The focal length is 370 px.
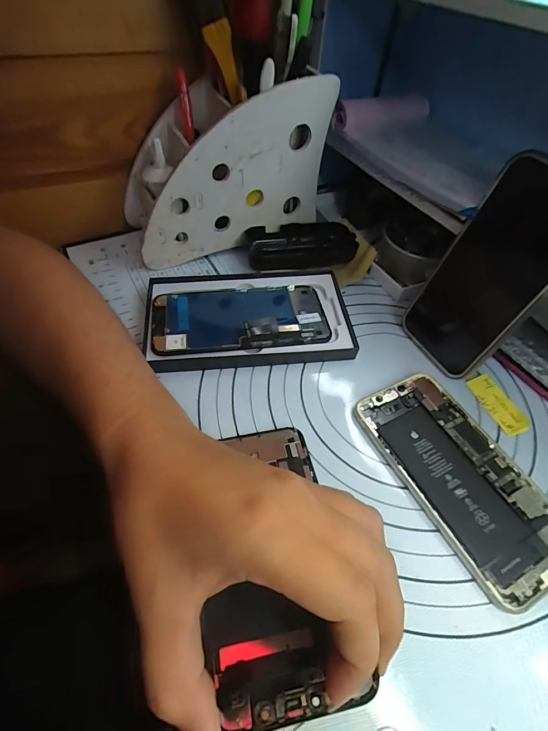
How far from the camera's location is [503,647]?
0.628ft

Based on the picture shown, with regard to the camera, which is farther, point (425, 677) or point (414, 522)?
point (414, 522)

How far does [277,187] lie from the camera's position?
347 millimetres

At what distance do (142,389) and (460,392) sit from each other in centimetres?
23.5

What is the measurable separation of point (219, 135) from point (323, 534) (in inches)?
11.28

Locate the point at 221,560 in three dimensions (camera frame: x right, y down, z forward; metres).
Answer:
(-0.020, 0.075, 0.141)

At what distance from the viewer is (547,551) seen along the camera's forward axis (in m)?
0.216

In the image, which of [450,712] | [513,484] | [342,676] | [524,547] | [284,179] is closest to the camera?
[342,676]

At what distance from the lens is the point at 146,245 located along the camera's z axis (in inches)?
13.05

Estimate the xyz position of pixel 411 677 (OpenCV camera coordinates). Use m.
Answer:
(0.068, 0.155, 0.182)

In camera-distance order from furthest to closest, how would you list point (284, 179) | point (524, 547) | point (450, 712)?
point (284, 179), point (524, 547), point (450, 712)

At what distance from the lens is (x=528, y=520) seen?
22.7 centimetres

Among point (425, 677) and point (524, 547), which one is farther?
point (524, 547)

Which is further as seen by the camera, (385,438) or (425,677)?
(385,438)

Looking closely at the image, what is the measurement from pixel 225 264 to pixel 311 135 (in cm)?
14.2

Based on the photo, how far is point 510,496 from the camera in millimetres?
235

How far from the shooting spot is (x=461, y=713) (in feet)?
0.576

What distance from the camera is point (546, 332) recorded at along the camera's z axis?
30.4 cm

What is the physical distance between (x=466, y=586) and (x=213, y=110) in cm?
40.0

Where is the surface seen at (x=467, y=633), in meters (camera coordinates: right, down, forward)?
(0.103, 0.142, 0.194)

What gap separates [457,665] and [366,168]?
351 millimetres

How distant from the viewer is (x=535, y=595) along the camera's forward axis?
7.97 inches

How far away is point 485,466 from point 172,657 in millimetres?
215
